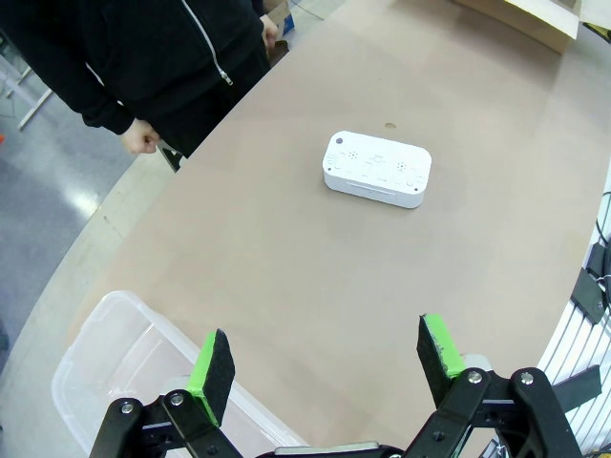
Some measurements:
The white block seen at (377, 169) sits 42 cm from the camera.
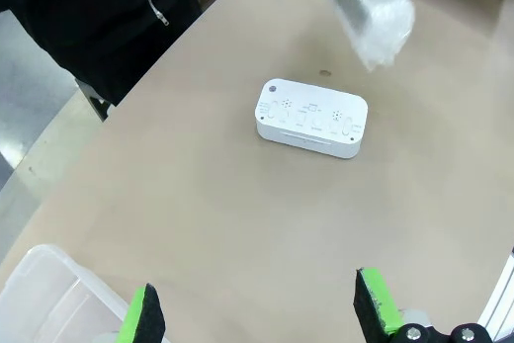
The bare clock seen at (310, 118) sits 42 cm from the camera.
